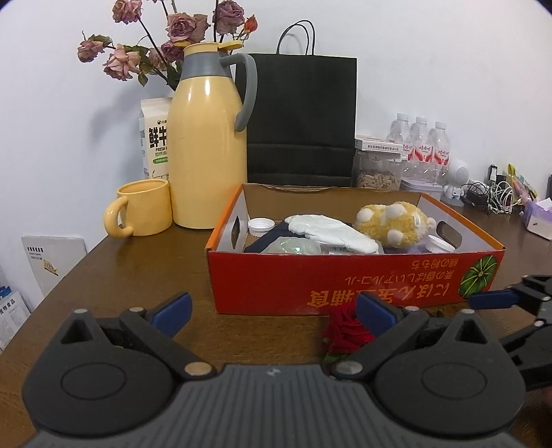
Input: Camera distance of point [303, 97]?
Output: approx. 0.48 m
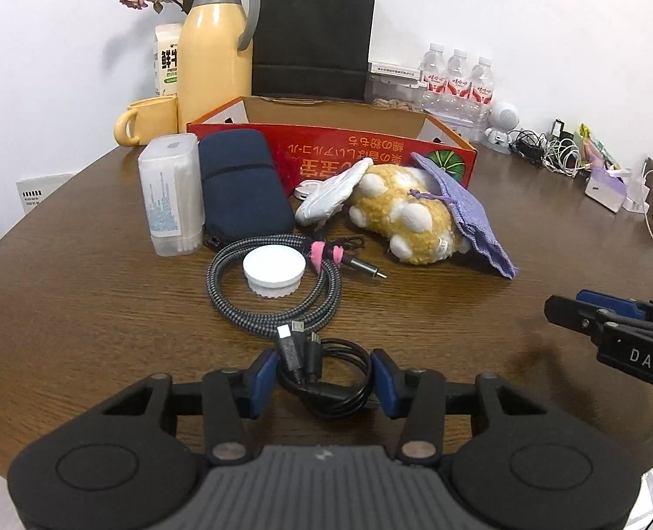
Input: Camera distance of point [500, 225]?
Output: approx. 0.34 m
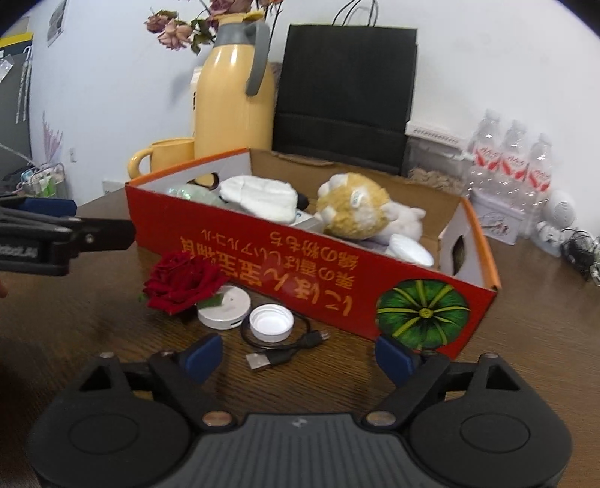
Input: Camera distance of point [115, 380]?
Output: approx. 0.06 m
